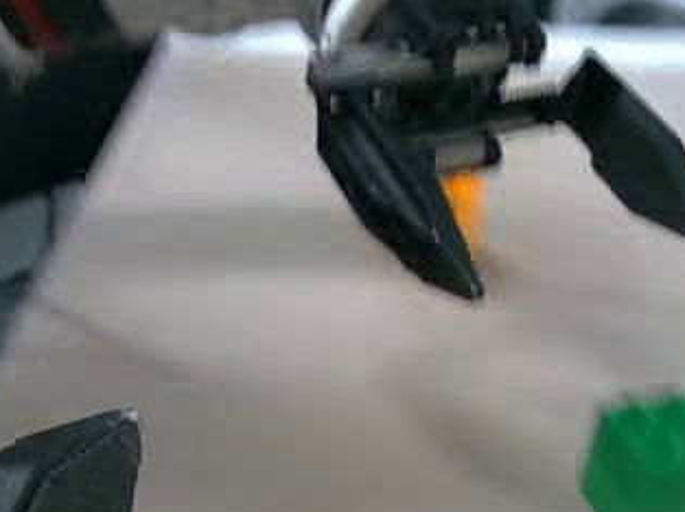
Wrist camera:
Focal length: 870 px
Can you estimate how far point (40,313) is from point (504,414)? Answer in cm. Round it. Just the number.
19
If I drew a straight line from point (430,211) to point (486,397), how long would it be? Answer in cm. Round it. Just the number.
11
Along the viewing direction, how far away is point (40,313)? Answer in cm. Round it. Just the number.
36
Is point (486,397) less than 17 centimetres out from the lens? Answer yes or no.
no
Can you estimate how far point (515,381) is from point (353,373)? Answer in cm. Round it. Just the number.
6
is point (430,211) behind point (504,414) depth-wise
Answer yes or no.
no
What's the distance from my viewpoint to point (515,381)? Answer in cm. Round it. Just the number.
33
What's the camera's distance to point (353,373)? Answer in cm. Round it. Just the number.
33
